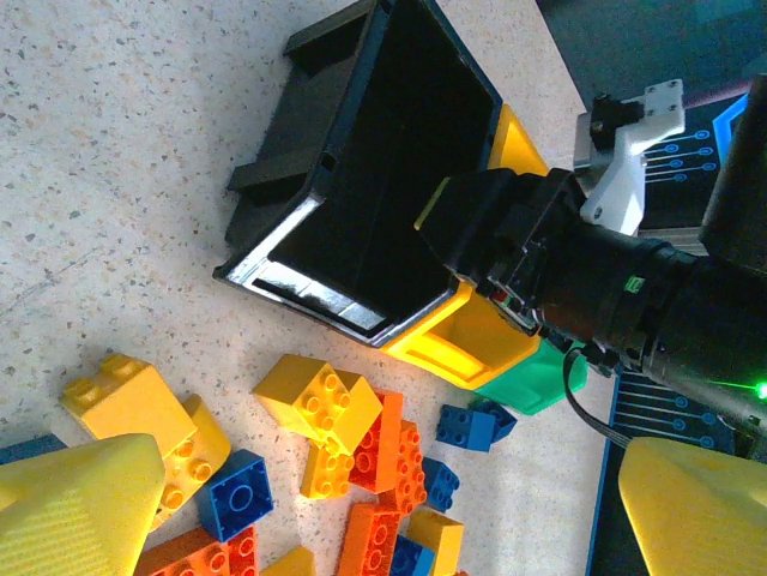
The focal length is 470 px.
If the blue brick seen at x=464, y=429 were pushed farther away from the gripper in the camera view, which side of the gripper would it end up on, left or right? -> right
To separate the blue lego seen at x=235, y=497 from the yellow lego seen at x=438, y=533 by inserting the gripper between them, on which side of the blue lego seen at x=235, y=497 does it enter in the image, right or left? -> right
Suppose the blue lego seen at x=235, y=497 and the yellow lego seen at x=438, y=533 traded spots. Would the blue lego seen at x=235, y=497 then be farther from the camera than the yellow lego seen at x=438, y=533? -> yes
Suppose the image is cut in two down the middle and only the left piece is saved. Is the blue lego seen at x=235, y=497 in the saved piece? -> yes
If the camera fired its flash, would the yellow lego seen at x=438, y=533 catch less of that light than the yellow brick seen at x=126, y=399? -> yes
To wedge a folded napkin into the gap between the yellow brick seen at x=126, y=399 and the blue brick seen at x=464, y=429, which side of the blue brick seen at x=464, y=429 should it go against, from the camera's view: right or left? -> left
